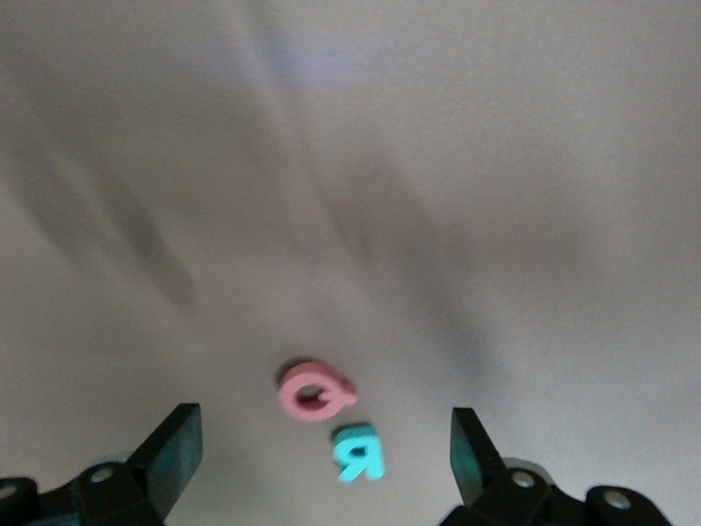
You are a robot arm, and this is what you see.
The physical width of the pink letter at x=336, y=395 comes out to 3.3 centimetres.
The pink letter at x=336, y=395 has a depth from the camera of 21.6 centimetres.
